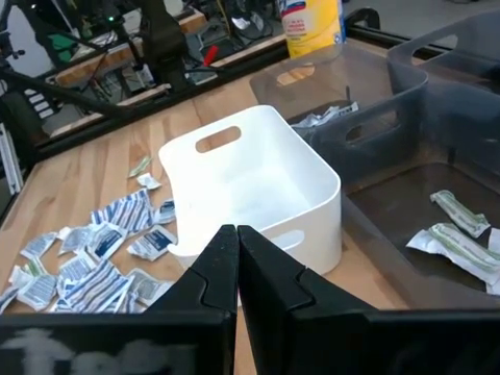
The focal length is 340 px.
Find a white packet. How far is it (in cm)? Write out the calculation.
Position in the image: (148, 246)
Opposite edges: (138, 255), (169, 232)
Size in pixels = sqrt((169 - 138)**2 + (255 - 232)**2) = 39 px
Actual size ~ 4.3 cm
Distance from the camera = focal length * actual size / size in pixels = 340 * 4.3 / 39 = 37.5 cm
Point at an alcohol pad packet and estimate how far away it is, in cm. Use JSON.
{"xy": [38, 246], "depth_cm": 46.9}
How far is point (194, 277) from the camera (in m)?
0.071
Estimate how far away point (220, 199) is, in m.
0.408
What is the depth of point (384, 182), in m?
0.334
